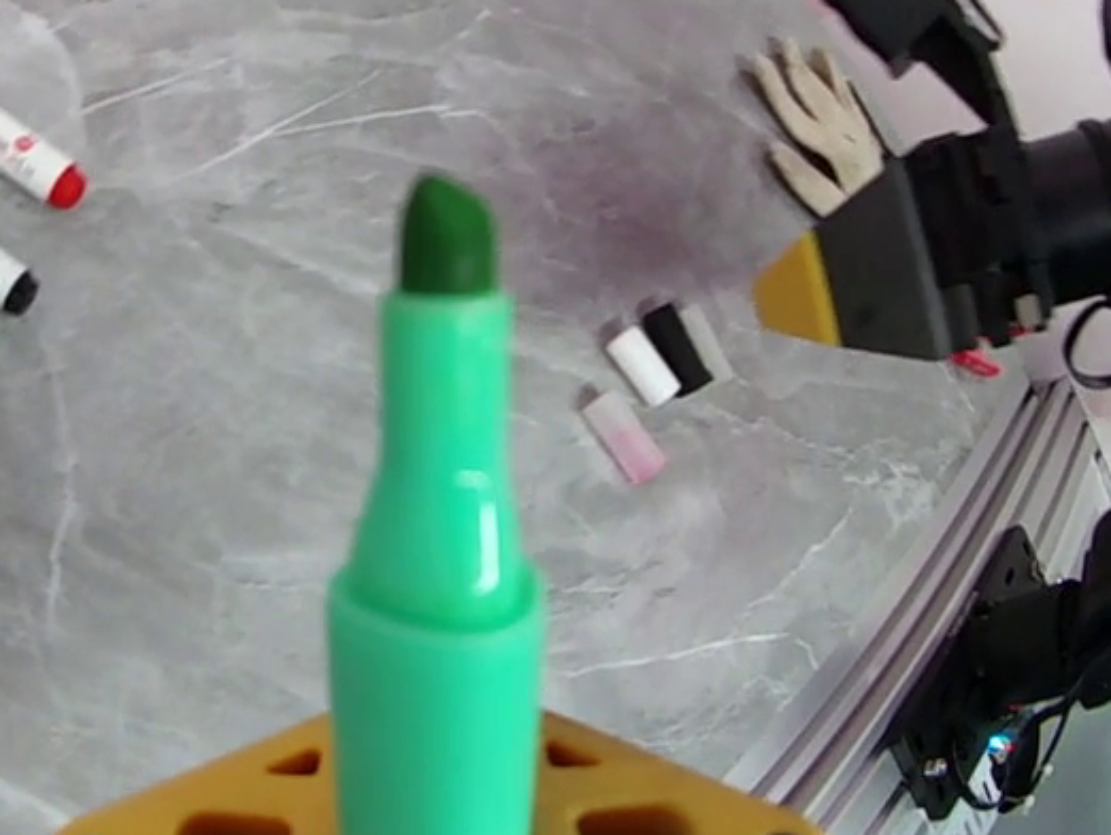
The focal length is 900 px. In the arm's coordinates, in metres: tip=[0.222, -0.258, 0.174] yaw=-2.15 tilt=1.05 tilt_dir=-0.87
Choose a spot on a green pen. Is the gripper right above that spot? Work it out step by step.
Green pen: at (441, 569)
Going straight down, the gripper lands at: (179, 732)
Offset right in the image ≈ -0.025 m (measured parallel to the ground, though from here the point appears right of the landing spot)
Offset up in the image ≈ 0.009 m
Image right, in the arm's axes = (cos(yaw), sin(yaw)) = (cos(-2.15), sin(-2.15)) = (-0.547, -0.837)
Image up, in the arm's axes = (-sin(yaw), cos(yaw)) = (0.837, -0.547)
Move = offset right * image right + offset up * image up = -0.025 * (-0.547, -0.837) + 0.009 * (0.837, -0.547) = (0.021, 0.016) m
New position = tip + move = (0.222, -0.258) + (0.021, 0.016) = (0.243, -0.242) m
Distance to move = sqrt(0.021^2 + 0.016^2) = 0.026 m
Lined up (within 0.02 m)? 0.026 >= 0.02, so no
